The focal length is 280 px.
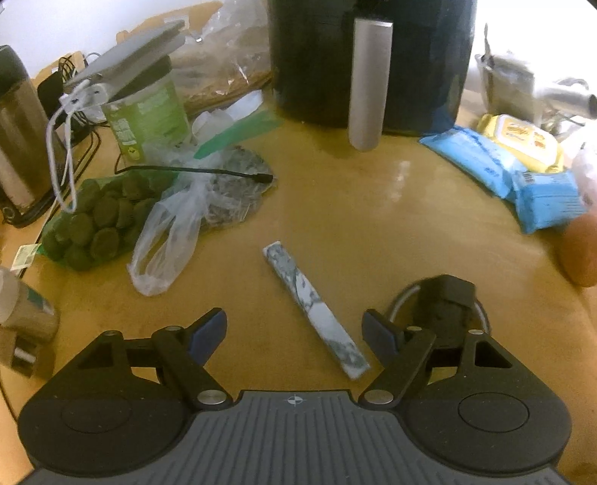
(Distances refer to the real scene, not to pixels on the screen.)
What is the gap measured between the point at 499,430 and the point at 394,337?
0.06 meters

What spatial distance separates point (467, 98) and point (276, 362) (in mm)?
535

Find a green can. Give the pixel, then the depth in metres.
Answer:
[148,114], 0.252 metres

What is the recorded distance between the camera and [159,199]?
0.23 meters

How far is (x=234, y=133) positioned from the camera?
10.85 inches

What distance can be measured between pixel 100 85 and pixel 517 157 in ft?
1.51

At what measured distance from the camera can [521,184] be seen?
0.765 ft

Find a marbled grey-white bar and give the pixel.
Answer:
(314, 309)

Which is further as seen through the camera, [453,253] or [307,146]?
[307,146]

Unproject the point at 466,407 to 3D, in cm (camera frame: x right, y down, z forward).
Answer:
(3.8, 3.7, 4.7)

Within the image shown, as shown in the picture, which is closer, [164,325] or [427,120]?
[164,325]

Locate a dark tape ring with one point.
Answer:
(482, 318)

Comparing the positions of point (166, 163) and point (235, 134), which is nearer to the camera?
point (166, 163)

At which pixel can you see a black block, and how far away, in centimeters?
(447, 305), 15.5 centimeters

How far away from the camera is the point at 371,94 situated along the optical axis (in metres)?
0.22

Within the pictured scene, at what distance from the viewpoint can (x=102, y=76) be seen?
166mm

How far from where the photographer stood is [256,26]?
356 millimetres

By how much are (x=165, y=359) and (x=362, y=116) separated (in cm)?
23.9

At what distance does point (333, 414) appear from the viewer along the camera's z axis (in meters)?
0.06

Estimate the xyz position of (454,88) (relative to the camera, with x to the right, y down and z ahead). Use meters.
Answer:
(0.190, -0.188, 0.267)

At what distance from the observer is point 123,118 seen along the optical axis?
0.799 ft
